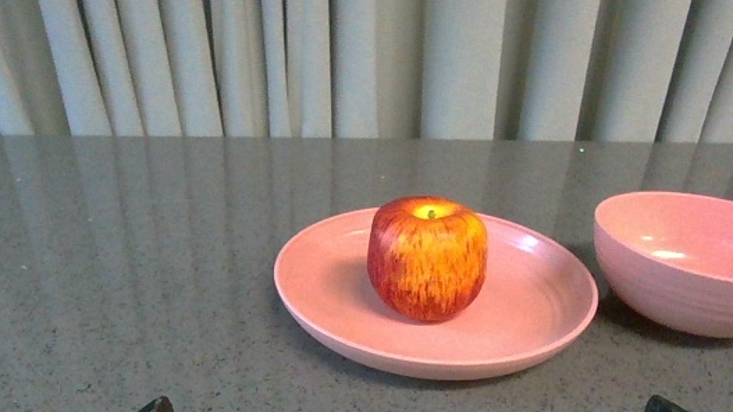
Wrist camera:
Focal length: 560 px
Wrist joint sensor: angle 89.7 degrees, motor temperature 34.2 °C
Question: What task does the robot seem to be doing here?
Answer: Moving an apple onto or off a plate

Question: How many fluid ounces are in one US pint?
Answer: 16 fluid ounces

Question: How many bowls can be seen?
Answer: One bowl

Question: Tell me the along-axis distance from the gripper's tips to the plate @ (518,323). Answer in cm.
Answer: About 20.1 centimeters.

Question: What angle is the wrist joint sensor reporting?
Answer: The wrist joint angle is 89.7 degrees.

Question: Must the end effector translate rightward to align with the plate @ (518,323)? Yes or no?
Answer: Yes.

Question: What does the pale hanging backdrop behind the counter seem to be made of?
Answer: It seems to be made of fabric.

